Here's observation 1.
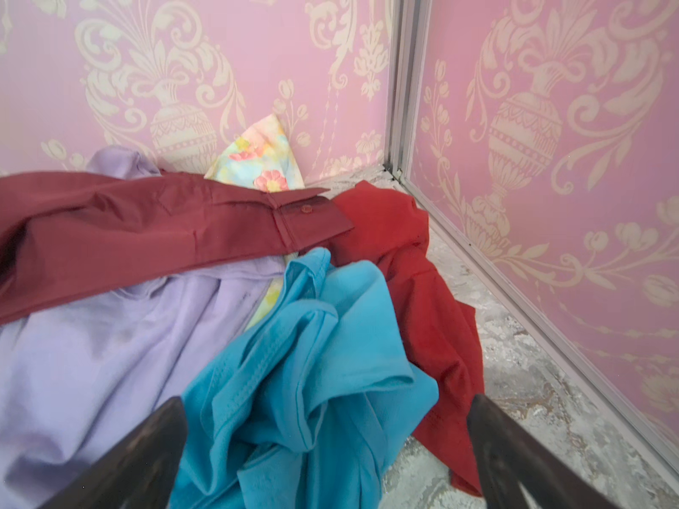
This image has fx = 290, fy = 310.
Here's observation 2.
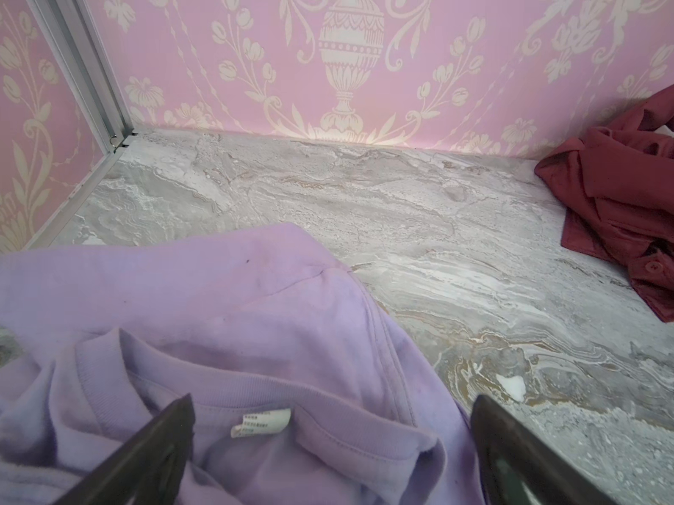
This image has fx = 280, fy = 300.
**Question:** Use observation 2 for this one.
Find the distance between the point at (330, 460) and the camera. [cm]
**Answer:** About 13.9 cm

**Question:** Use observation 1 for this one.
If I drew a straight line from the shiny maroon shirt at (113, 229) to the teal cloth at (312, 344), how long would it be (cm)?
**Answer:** About 17.7 cm

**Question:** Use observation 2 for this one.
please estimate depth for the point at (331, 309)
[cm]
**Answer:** About 19.4 cm

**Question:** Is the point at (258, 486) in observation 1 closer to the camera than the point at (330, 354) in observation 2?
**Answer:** Yes

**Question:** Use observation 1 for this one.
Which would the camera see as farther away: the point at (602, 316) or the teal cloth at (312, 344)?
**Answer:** The point at (602, 316)

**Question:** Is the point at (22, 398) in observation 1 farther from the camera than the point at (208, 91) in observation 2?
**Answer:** No

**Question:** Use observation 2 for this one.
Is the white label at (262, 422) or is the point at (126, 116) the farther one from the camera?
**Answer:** The point at (126, 116)

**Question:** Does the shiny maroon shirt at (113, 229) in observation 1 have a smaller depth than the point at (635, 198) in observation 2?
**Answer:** Yes

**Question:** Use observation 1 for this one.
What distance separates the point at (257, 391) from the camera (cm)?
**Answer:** About 17.3 cm

